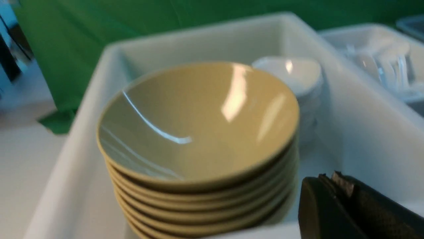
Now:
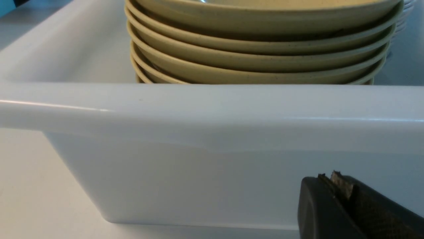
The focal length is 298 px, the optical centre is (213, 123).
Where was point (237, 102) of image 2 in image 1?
out of view
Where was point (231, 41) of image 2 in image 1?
[186, 194]
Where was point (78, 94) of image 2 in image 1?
out of view
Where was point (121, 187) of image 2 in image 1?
out of view
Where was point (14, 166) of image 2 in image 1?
out of view
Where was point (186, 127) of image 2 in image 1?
out of view
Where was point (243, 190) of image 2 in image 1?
out of view
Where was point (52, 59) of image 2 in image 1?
[59, 219]
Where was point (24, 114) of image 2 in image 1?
out of view
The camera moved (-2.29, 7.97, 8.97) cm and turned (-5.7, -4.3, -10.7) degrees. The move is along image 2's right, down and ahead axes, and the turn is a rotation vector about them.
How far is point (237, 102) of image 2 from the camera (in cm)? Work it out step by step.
Match in image 1: out of view, so can't triangulate
Estimated depth ≈ 14.2 cm
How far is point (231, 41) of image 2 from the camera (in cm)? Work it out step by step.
Match in image 1: (186, 194)
Lens distortion: small
With the camera's turn undone = (186, 194) rotated by (5.7, 4.3, 10.7) degrees = (199, 159)
Parallax in y = 159 − 41 = 118 px
Pixels from centre = 159 − 123 = 36 px
Depth = (focal length × move down − pixels from centre × move ahead) ÷ parallax = (298 × 7.97 − 36 × 8.97) ÷ 118 = (2375.06 − 322.92) ÷ 118 = 2052.14 ÷ 118 = 17.4 cm
